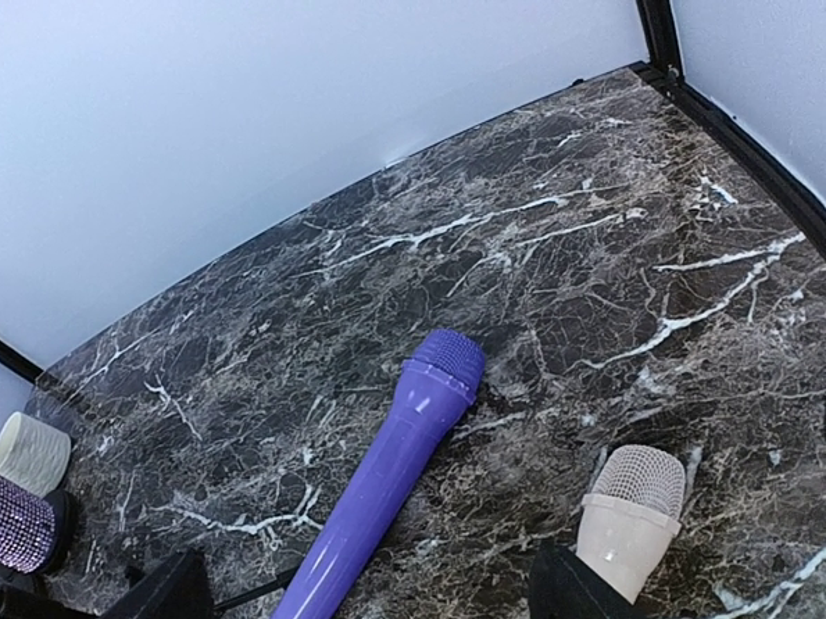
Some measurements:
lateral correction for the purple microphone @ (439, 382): right
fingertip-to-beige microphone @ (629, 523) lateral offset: 0.109 meters right
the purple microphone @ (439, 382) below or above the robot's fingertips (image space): above
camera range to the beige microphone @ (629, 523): 0.169 meters
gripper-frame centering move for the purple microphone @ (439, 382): 0.039 meters right, then 0.052 meters down
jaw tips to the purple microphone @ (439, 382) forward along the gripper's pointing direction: 0.166 meters
